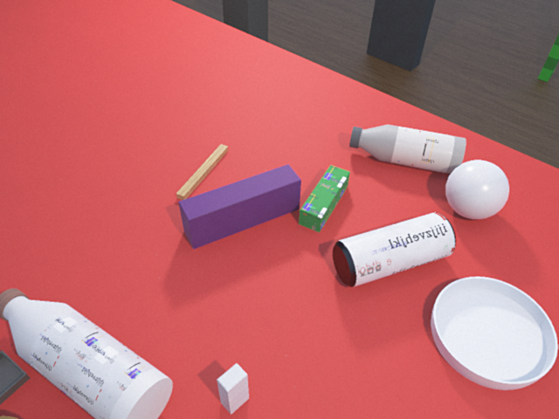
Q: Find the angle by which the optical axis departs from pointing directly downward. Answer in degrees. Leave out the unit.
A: 43
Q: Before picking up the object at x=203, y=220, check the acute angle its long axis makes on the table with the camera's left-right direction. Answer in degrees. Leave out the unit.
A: 28
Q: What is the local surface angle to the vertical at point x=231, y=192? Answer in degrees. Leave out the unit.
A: 90
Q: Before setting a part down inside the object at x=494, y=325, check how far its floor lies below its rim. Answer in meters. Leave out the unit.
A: 0.017
